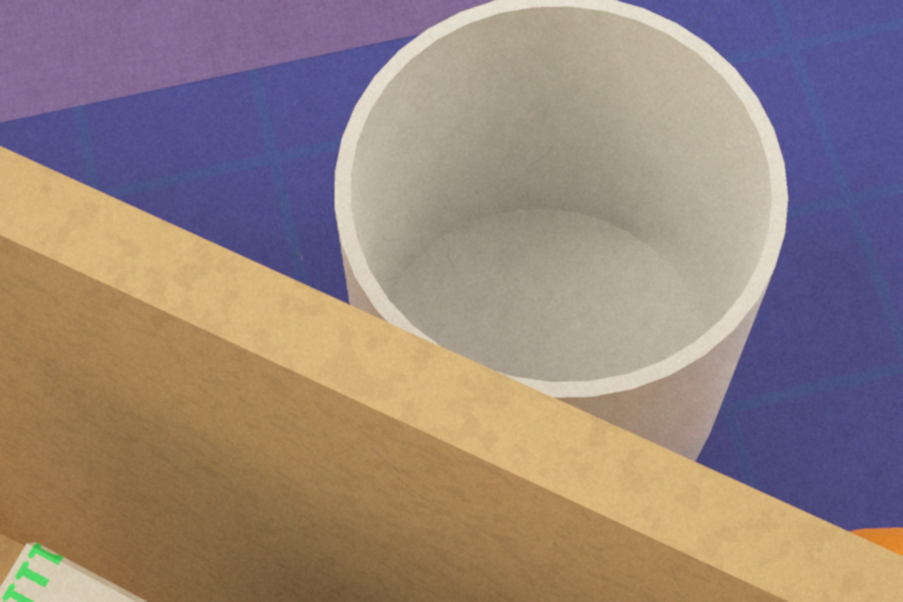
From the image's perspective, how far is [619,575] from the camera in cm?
19.4

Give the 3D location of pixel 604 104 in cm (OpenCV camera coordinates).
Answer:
(3.3, -4.3, 38.1)

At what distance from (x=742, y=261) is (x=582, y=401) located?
67 mm

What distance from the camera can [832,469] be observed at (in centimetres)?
40.9

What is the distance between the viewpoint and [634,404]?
326mm

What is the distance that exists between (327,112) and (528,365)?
3.44 inches

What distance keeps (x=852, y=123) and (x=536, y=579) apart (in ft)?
0.862

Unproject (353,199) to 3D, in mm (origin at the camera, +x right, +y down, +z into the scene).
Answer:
(-19, -20, 341)

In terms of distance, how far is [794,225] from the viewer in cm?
43.5

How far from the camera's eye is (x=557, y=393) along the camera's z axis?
1.038 ft

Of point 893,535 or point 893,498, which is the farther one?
point 893,498

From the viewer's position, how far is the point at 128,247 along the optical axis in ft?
0.625

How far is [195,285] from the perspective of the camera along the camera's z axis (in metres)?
0.189

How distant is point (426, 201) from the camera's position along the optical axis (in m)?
0.405

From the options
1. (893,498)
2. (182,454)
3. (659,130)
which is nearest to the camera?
(182,454)

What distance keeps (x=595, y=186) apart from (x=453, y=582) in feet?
0.644

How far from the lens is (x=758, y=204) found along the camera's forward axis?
346mm

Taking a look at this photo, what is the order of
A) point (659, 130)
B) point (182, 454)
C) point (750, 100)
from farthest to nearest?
point (659, 130) > point (750, 100) > point (182, 454)

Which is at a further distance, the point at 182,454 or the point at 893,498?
the point at 893,498

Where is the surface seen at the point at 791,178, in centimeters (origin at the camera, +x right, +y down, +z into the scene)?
(8.6, -3.1, 44.0)

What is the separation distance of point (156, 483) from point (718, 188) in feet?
0.511

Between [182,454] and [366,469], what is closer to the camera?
[366,469]

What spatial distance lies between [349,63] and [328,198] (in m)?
0.039
